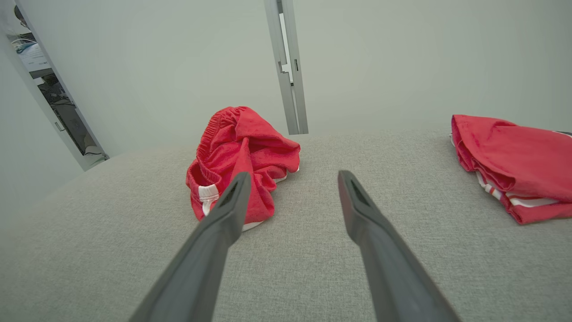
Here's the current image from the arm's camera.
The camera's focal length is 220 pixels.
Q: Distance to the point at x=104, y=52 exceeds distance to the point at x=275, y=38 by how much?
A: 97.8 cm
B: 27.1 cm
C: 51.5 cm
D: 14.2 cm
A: D
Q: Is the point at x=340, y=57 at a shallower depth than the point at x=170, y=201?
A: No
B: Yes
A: A
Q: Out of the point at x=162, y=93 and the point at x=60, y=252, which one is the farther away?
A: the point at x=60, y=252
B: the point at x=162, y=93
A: B
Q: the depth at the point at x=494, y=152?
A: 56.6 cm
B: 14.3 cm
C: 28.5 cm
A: C
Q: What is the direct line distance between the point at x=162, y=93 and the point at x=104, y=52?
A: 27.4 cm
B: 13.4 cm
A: A
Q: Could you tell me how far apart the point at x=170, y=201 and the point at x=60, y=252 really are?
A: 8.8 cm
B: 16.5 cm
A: B
